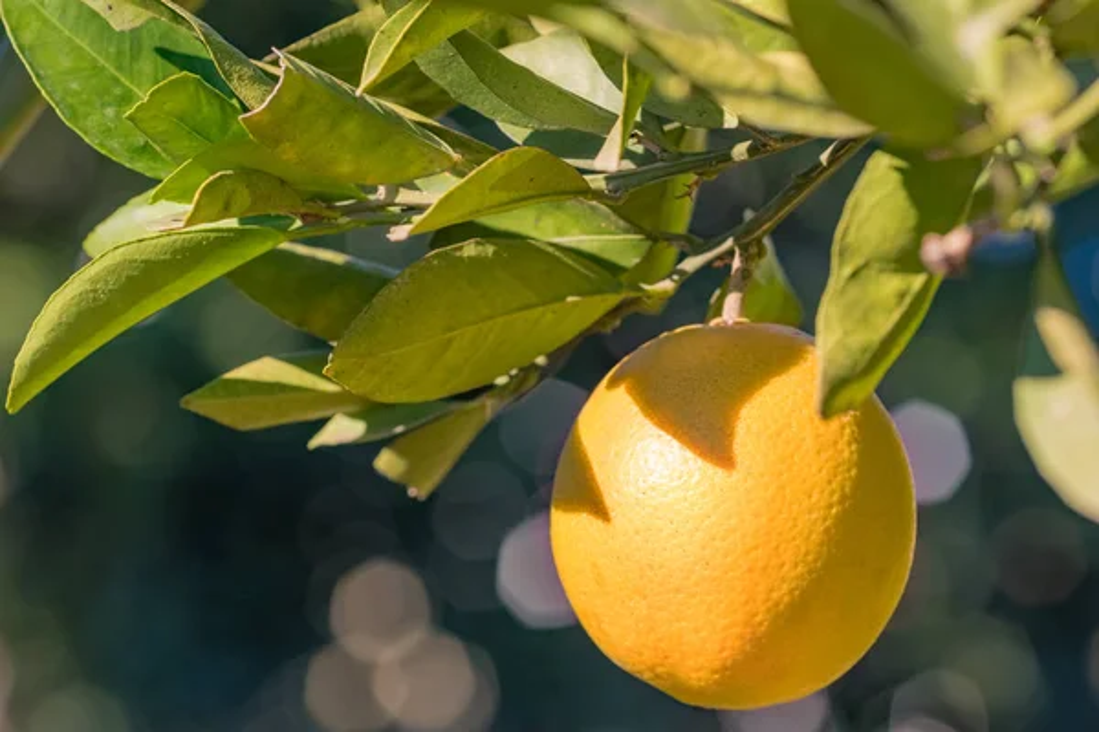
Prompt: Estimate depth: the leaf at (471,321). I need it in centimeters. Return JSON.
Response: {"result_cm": 46.2}

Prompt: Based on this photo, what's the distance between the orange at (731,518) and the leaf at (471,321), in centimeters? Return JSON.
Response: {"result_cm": 6.6}

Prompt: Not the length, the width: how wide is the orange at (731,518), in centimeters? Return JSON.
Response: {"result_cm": 7.4}

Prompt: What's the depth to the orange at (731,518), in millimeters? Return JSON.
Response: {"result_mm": 457}

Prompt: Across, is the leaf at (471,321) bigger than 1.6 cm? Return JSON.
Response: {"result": true}

